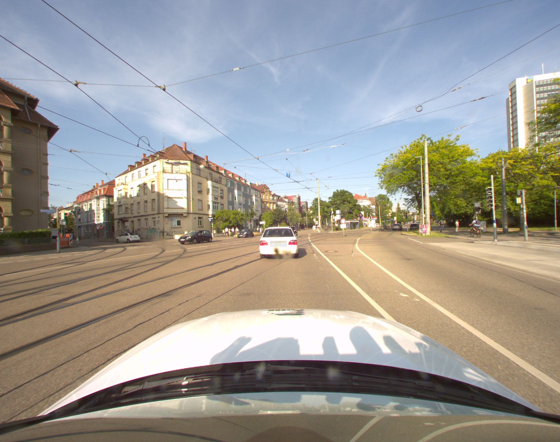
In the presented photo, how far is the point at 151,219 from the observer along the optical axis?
42203mm

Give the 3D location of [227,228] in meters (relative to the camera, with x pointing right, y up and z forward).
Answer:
(-10.03, -1.43, 42.69)

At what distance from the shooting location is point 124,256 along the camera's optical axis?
13285mm

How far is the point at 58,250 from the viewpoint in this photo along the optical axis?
1974 cm

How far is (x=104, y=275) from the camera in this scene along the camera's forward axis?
7.73 meters

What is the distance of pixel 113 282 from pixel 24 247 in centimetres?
1960

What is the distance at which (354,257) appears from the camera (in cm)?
1023

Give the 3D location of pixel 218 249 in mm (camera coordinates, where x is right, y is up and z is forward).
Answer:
(-4472, -2020, 16331)

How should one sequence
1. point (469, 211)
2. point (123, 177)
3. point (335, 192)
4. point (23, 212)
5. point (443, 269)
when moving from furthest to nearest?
point (335, 192)
point (123, 177)
point (469, 211)
point (23, 212)
point (443, 269)

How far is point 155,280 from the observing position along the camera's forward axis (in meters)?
6.59

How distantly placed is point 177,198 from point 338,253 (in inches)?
1436

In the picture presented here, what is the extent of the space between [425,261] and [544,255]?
4534 millimetres

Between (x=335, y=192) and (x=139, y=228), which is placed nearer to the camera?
(x=139, y=228)

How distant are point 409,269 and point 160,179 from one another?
4297 cm

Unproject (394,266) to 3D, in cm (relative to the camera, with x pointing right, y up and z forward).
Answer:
(399, -159, 780)

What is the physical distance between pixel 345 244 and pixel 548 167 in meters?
26.0

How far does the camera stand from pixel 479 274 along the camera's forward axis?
20.7 ft

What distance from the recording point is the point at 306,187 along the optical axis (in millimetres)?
22107

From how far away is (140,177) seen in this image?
45458 millimetres

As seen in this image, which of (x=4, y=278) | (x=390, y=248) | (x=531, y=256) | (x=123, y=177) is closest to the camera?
(x=4, y=278)

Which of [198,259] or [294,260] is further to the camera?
[198,259]

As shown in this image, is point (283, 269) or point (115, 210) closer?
point (283, 269)

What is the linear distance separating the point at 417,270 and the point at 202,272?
7.01m
